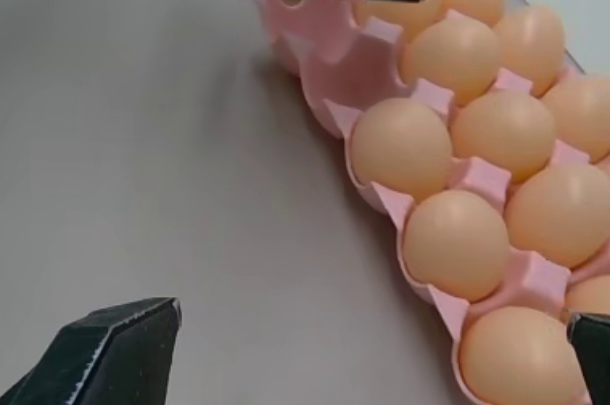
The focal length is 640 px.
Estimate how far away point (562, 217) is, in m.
0.241
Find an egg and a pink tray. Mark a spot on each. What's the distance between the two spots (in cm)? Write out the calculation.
Egg: pixel (456, 249), depth ≈ 22.2 cm
Pink tray: pixel (342, 60), depth ≈ 28.9 cm
Gap across the image ≈ 9.8 cm
Depth gap = 28.9 - 22.2 = 6.7 cm
Total distance = √(gap across the image² + depth gap²) = √(9.8² + 6.7²) = 11.9 cm
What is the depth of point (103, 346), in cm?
7.2
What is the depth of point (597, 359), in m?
0.094
